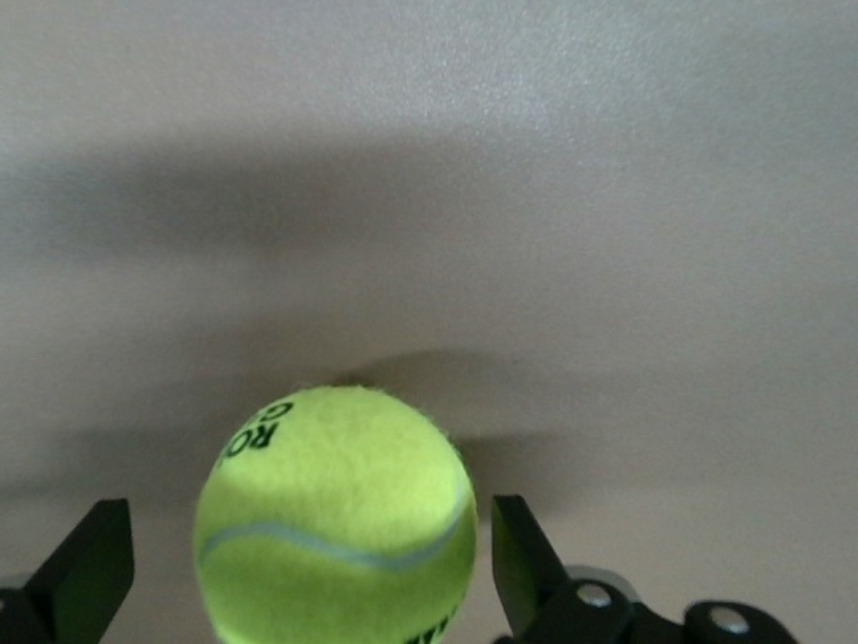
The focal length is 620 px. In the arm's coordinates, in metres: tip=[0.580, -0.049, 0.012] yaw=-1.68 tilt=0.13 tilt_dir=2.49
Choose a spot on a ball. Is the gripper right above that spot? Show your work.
Ball: pixel (337, 514)
Going straight down, the gripper lands at: (313, 514)
Error right in the picture: about 0.010 m
Error up in the picture: about 0.022 m
Picture right, in the arm's axes = (cos(yaw), sin(yaw)) = (cos(-1.68), sin(-1.68)) = (-0.109, -0.994)
Picture up, in the arm's axes = (-sin(yaw), cos(yaw)) = (0.994, -0.109)
Move = error right * picture right + error up * picture up = 0.010 * (-0.109, -0.994) + 0.022 * (0.994, -0.109) = (0.021, -0.012) m
New position = tip + move = (0.580, -0.049) + (0.021, -0.012) = (0.601, -0.061) m
Length of the move = sqrt(0.021^2 + (-0.012)^2) = 0.024 m
Lined up (within 0.02 m)? 0.024 >= 0.02, so no
